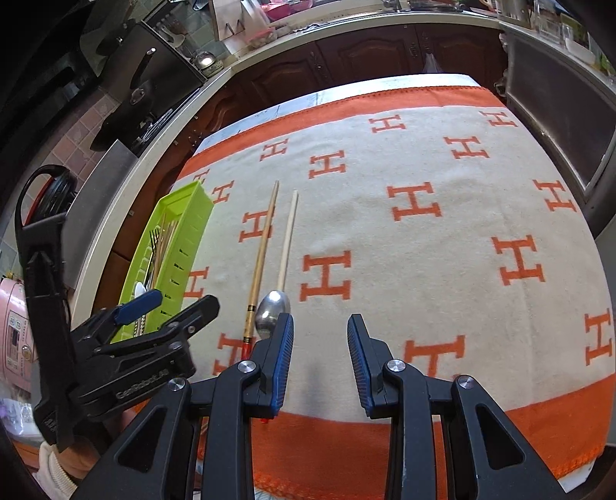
* **shallower of the spot at pixel [141, 291] and the spot at pixel [238, 357]:** The spot at pixel [238, 357].
* **depth reading for the spot at pixel [143, 378]:** 8.9 cm.
* **depth to the spot at pixel [490, 156]:** 19.7 cm.
* **farther target (the spot at pixel [265, 303], the spot at pixel [455, 316]):** The spot at pixel [265, 303].
* **3D dist the spot at pixel [455, 316] to the spot at pixel [490, 156]:** 19.5 cm.
* **the spot at pixel [437, 287] distance from lens:** 16.7 cm.
* **point-to-point distance the spot at pixel [238, 357]–the spot at pixel [437, 287]:** 18.6 cm.
